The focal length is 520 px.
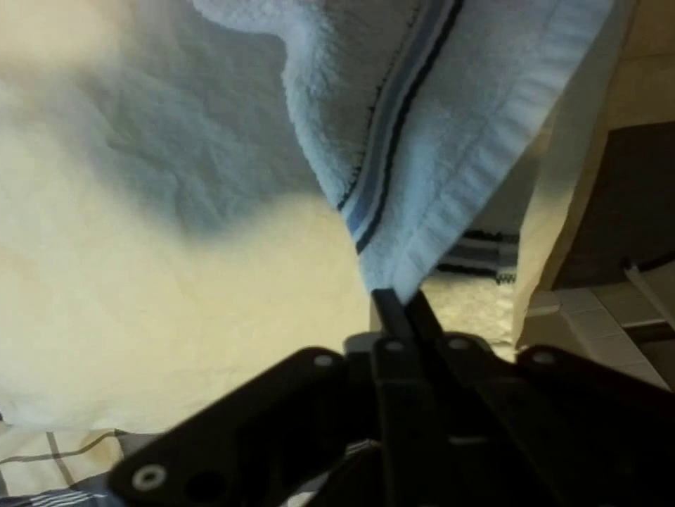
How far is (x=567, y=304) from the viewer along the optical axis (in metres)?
2.106

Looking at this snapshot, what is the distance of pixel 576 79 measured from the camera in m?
0.235

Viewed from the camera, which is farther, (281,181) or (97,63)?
(281,181)

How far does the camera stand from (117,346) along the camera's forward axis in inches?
12.01

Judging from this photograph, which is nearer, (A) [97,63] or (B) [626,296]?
(A) [97,63]

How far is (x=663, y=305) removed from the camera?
1933 millimetres

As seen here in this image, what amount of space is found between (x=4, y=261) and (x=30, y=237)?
0.030 metres

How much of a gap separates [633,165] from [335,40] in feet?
5.550

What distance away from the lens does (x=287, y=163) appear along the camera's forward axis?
9.07 inches

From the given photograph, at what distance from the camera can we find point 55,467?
2.132 ft

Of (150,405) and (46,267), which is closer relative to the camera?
(46,267)

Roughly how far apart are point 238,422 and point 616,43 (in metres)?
0.231

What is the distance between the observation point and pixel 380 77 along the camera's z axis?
0.177 metres

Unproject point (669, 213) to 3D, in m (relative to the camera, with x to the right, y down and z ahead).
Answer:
(1.104, -0.132, 1.793)

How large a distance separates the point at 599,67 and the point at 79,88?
220 millimetres

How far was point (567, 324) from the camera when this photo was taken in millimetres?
2057

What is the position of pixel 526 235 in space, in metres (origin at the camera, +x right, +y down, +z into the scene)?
(0.104, -0.010, 0.293)
